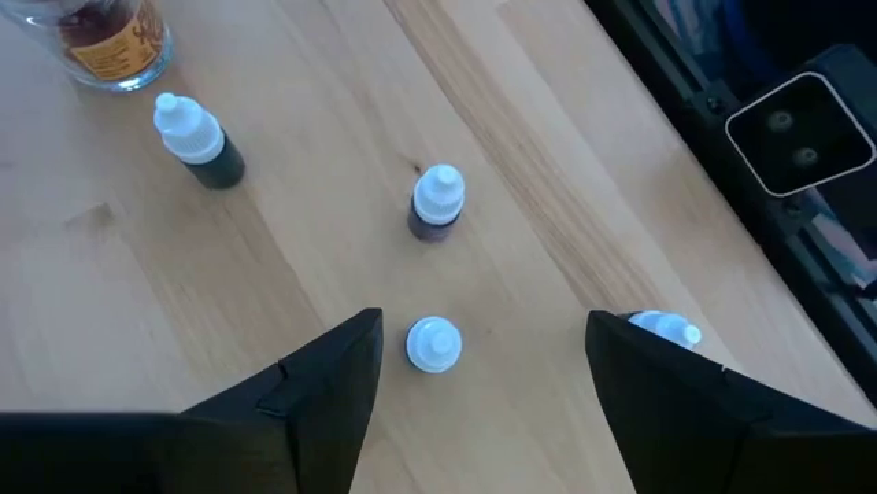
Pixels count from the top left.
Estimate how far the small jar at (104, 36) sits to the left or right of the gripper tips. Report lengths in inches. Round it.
Left by 5 in.
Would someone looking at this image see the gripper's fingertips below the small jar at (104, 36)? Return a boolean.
True.
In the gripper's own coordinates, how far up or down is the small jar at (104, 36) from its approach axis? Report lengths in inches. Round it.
Up by 3 in.
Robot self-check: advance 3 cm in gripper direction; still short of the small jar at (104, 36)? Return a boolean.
True
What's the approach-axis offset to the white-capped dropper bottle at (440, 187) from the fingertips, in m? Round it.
Approx. 0.04 m.
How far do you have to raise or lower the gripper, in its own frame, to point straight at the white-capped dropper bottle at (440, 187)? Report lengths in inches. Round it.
Up by 1 in.
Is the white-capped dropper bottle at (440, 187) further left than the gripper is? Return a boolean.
True
